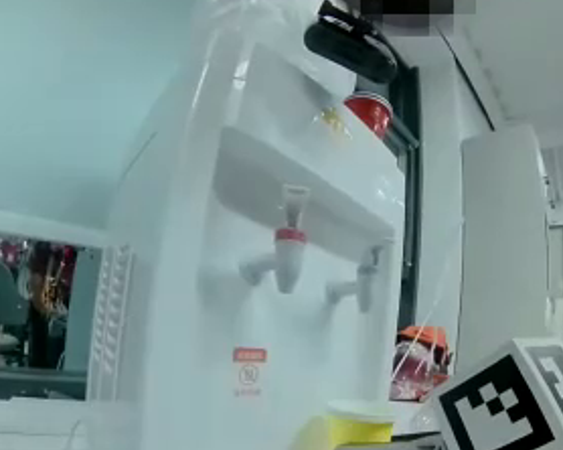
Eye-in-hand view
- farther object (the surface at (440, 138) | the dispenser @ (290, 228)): the surface at (440, 138)
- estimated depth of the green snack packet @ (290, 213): not in frame
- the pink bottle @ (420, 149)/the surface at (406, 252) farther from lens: not in frame
